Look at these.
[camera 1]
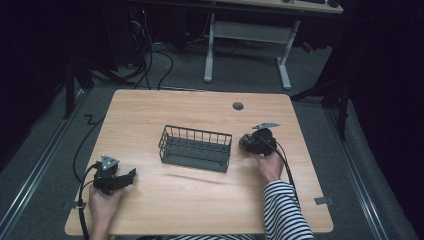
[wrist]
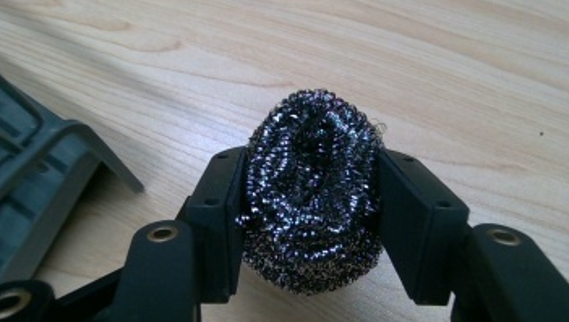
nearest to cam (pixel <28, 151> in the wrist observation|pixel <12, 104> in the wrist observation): pixel <28, 151> in the wrist observation
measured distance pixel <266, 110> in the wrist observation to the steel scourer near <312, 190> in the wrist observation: 8.4 cm
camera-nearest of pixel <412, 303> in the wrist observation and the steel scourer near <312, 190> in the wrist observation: the steel scourer near <312, 190> in the wrist observation
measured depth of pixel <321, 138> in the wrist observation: 10.0 cm
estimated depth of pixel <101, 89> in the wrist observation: 17.6 cm
